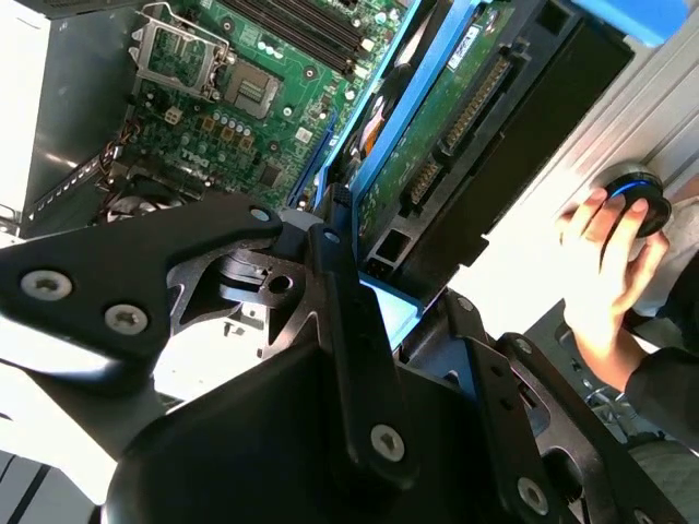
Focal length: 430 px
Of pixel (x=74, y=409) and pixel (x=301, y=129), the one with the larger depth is pixel (x=301, y=129).
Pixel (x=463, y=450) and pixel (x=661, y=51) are 17.7 inches apart.
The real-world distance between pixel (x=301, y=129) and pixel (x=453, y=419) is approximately 13.8 inches.
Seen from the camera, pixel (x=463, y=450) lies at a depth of 3.2 inches.
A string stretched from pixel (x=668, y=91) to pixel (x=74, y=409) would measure 20.0 inches.
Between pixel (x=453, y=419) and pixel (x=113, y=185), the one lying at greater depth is pixel (x=113, y=185).
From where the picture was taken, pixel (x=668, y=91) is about 15.6 inches away.
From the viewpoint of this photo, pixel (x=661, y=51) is 14.9 inches away.
